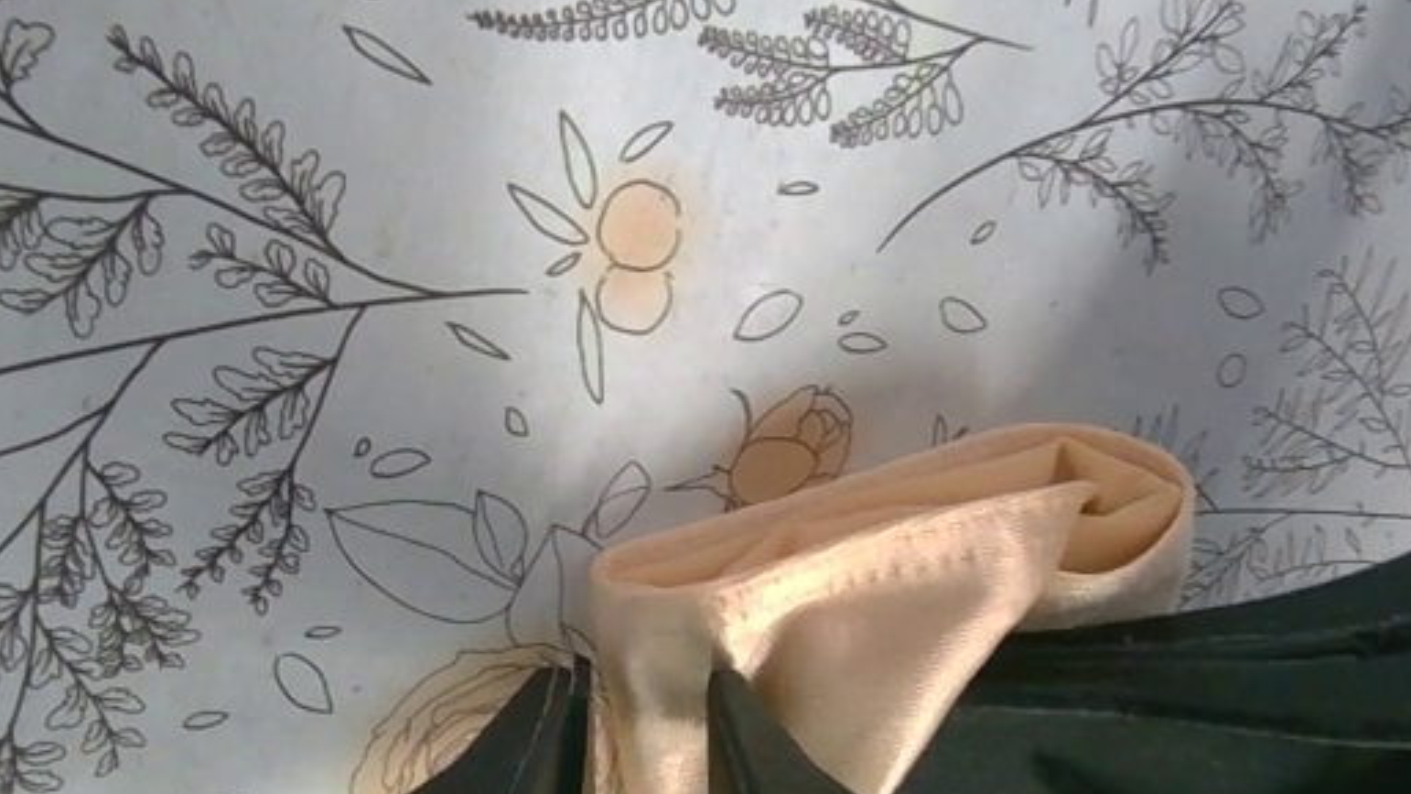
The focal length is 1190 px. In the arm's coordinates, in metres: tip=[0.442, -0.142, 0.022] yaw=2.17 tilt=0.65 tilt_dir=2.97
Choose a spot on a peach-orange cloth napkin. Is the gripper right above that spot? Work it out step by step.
Peach-orange cloth napkin: pixel (852, 589)
Spot straight below the gripper: (641, 680)
Gap right in the image ≈ 0.023 m
Gap up in the image ≈ 0.013 m
Image right, in the arm's axes = (cos(yaw), sin(yaw)) = (cos(2.17), sin(2.17)) = (-0.564, 0.826)
Image up, in the arm's axes = (-sin(yaw), cos(yaw)) = (-0.826, -0.564)
Move = gap right × image right + gap up × image up = 0.023 × (-0.564, 0.826) + 0.013 × (-0.826, -0.564) = (-0.024, 0.012) m
Target = tip + move = (0.442, -0.142) + (-0.024, 0.012) = (0.418, -0.130) m
Length of the move = √((-0.024)² + 0.012²) = 0.027 m
Lined up (within 0.02 m)? 0.027 ≥ 0.02, so no
